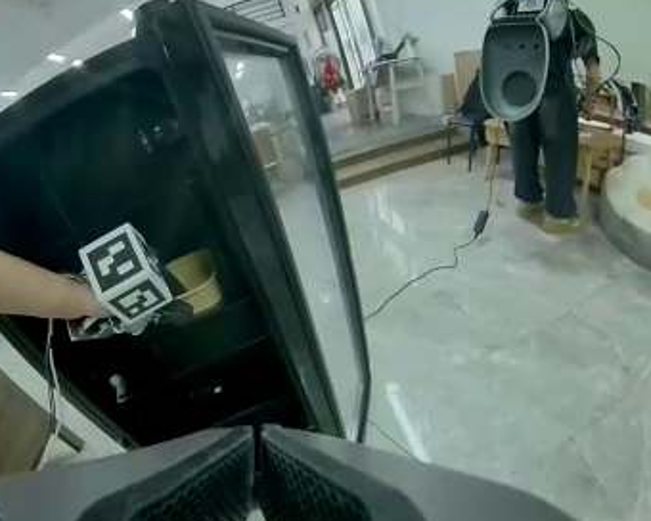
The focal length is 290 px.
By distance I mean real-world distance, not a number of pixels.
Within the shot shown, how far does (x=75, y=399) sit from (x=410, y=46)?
4.190 m

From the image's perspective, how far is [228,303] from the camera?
18.12 inches

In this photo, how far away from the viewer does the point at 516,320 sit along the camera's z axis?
112.5cm

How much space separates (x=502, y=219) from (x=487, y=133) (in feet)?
2.598

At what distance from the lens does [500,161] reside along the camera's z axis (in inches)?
99.48

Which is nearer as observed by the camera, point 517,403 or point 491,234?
point 517,403

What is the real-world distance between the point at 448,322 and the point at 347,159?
7.113 ft

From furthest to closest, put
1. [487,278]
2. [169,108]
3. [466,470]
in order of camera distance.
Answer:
1. [487,278]
2. [466,470]
3. [169,108]

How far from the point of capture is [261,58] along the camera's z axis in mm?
390

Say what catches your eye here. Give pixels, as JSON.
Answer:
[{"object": "person", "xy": [558, 142]}]

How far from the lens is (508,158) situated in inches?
101.47

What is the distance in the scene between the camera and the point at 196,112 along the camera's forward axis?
0.797ft

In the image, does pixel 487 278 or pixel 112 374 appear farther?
pixel 487 278

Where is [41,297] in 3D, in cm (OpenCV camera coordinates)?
(-29.4, 3.4, 21.1)

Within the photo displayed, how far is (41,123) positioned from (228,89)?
204mm

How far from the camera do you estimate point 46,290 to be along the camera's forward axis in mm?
217

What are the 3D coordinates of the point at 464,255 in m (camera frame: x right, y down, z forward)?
(0.748, -0.033, 1.557)

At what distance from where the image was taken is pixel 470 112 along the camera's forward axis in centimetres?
239.6
